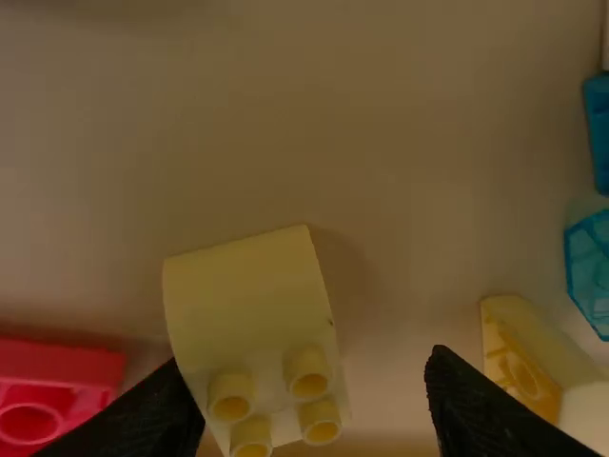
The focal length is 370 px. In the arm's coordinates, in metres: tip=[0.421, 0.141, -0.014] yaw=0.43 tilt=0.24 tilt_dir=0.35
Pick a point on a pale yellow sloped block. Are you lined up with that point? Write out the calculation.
Pale yellow sloped block: pixel (249, 315)
Spot straight below the gripper: (314, 366)
Gap right in the image ≈ -0.014 m
Gap up in the image ≈ 0.027 m
Image right, in the arm's axes = (cos(yaw), sin(yaw)) = (cos(0.43), sin(0.43)) = (0.909, 0.417)
Image up, in the arm's axes = (-sin(yaw), cos(yaw)) = (-0.417, 0.909)
Move = gap right × image right + gap up × image up = -0.014 × (0.909, 0.417) + 0.027 × (-0.417, 0.909) = (-0.024, 0.019) m
Goal = tip + move = (0.421, 0.141) + (-0.024, 0.019) = (0.397, 0.160) m
Length of the move = √((-0.024)² + 0.019²) = 0.031 m
Lined up (within 0.02 m)? 0.031 ≥ 0.02, so no
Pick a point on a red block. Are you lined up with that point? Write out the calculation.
Red block: pixel (57, 386)
Spot straight below the gripper: (314, 366)
Gap right in the image ≈ -0.055 m
Gap up in the image ≈ 0.011 m (measured in the arm's xy plane; from this camera angle, the point appears below the landing spot)
Image right, in the arm's axes = (cos(yaw), sin(yaw)) = (cos(0.43), sin(0.43)) = (0.909, 0.417)
Image up, in the arm's axes = (-sin(yaw), cos(yaw)) = (-0.417, 0.909)
Move = gap right × image right + gap up × image up = -0.055 × (0.909, 0.417) + 0.011 × (-0.417, 0.909) = (-0.055, -0.013) m
Goal = tip + move = (0.421, 0.141) + (-0.055, -0.013) = (0.366, 0.128) m
Length of the move = √((-0.055)² + (-0.013)²) = 0.057 m
Lined up (within 0.02 m)? 0.057 ≥ 0.02, so no
